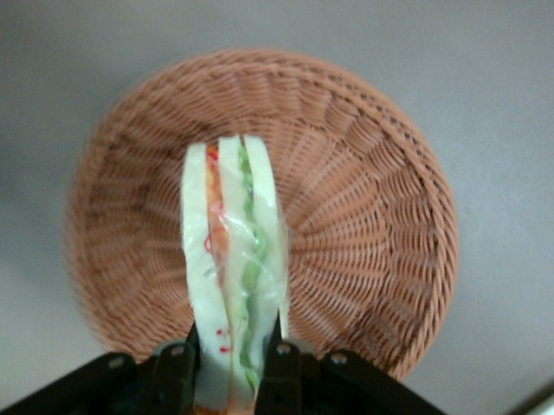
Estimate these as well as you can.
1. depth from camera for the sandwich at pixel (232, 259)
13.2 cm.
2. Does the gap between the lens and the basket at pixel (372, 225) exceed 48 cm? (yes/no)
No.
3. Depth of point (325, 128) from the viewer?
26.1 cm.
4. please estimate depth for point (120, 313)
28.6 cm.
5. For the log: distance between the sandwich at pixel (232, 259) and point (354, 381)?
6.1 cm.
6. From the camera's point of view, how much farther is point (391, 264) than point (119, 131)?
3.7 cm.
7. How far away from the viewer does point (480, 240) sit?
27.8 cm.
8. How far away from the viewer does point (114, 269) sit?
28.5 cm.
